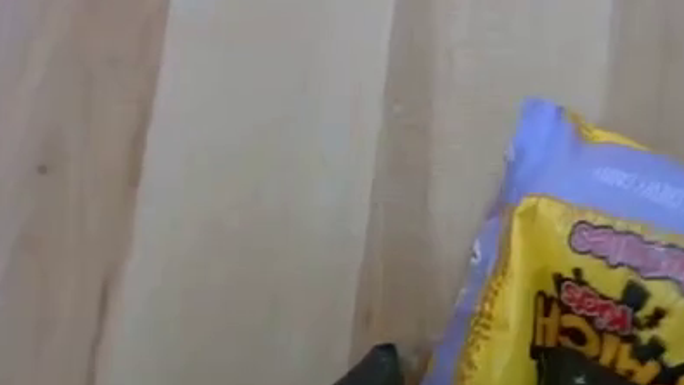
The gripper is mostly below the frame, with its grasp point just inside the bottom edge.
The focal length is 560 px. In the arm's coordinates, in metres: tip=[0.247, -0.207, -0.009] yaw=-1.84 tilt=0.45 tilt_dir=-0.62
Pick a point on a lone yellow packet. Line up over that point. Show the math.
Lone yellow packet: at (653, 347)
Spot straight below the gripper: (475, 371)
Gap right in the image: about 0.021 m
Gap up in the image: about 0.006 m
Image right, in the arm's axes = (cos(yaw), sin(yaw)) = (cos(-1.84), sin(-1.84)) = (-0.266, -0.964)
Image up, in the arm's axes = (-sin(yaw), cos(yaw)) = (0.964, -0.266)
Move = gap right * image right + gap up * image up = 0.021 * (-0.266, -0.964) + 0.006 * (0.964, -0.266) = (0.000, -0.022) m
Target = tip + move = (0.247, -0.207) + (0.000, -0.022) = (0.247, -0.229) m
Distance to move = sqrt(0.000^2 + (-0.022)^2) = 0.022 m
Lined up already (within 0.02 m)? 0.022 >= 0.02, so no
